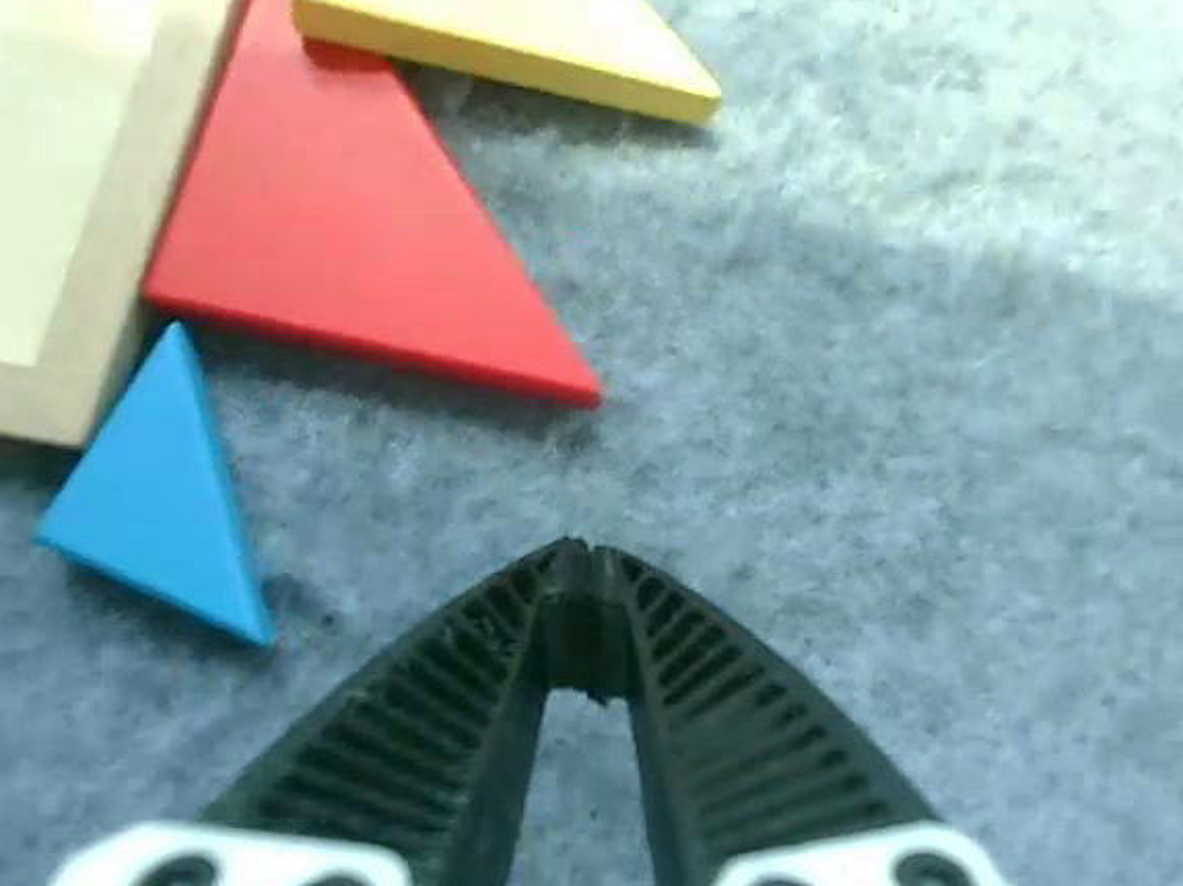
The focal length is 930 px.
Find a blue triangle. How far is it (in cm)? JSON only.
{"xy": [143, 514], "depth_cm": 12.8}
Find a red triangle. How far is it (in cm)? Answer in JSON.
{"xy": [326, 225], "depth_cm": 13.9}
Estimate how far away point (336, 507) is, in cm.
14.0
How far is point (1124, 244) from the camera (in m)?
0.172
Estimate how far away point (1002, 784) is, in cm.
14.8
